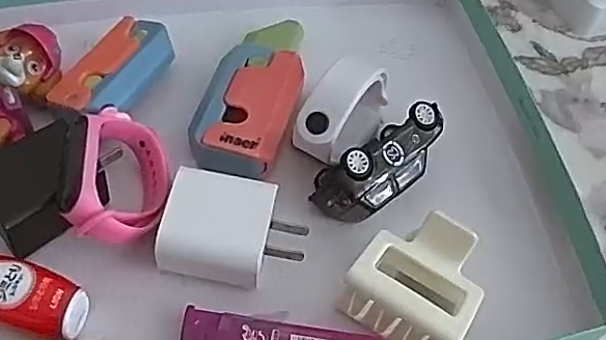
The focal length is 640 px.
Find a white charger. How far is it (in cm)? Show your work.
Position in the image: (219, 220)
Edge pixels: (222, 282), (243, 177)
Size in the image = √((243 − 222)² + (282 − 177)²) = 107 px
Real size ≈ 4.4 cm
Distance from the camera = focal length × real size ÷ size in the image = 640 × 4.4 ÷ 107 = 26.3 cm
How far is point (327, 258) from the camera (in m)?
0.27
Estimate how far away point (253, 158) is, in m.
0.28
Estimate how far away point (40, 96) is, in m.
0.31
